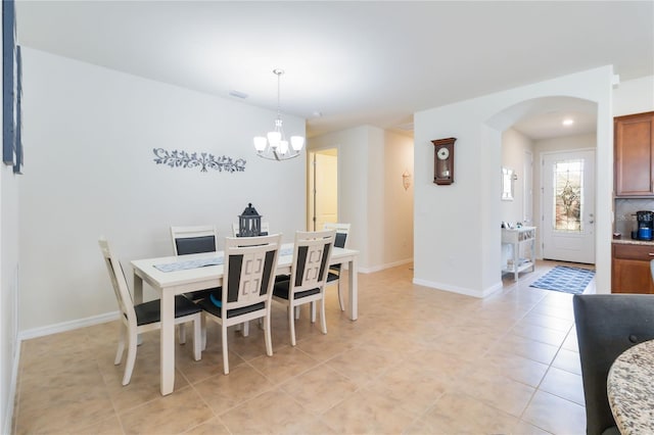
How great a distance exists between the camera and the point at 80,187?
3.05 metres

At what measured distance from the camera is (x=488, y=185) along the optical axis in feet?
13.8

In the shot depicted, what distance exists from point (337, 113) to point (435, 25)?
7.78 feet

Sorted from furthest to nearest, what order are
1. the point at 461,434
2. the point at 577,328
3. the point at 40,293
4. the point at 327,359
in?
the point at 40,293 → the point at 327,359 → the point at 461,434 → the point at 577,328

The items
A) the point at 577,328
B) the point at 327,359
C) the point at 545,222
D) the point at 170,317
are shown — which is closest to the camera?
the point at 577,328

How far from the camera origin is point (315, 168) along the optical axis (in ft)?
20.4

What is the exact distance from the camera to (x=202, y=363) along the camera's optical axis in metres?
2.38

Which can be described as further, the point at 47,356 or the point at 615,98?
the point at 615,98

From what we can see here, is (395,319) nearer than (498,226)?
Yes

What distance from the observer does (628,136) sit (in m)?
3.28

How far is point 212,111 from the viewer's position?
12.9 ft

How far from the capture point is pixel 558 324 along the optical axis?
10.2 feet

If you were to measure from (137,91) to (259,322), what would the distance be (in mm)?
2833

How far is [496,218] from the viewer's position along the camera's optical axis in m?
4.40

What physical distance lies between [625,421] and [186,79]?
13.2 feet

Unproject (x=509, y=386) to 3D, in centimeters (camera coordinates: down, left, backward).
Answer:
(114, -123, -207)

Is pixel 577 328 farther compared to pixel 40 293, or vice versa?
pixel 40 293

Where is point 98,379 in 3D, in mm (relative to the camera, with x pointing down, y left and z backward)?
(1139, 1606, -2152)

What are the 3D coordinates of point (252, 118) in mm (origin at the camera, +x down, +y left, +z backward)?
(-1392, 1046, -4320)

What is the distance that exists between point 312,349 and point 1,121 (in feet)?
7.73

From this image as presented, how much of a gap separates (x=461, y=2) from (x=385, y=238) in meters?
4.11

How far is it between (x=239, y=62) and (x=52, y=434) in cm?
307

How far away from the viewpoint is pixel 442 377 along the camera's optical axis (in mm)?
2178
